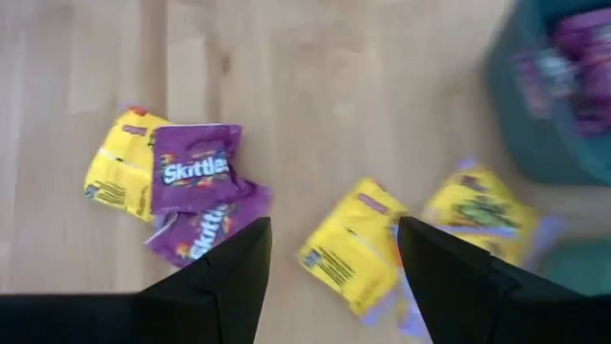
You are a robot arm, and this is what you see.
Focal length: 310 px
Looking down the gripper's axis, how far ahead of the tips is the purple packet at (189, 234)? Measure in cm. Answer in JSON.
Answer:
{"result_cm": 10.6}
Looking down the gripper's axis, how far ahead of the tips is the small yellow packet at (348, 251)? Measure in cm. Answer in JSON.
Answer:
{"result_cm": 9.1}
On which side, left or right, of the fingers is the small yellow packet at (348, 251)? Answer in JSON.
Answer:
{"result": "right"}
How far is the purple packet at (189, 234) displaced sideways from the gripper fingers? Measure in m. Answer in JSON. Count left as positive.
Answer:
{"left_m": 0.099}
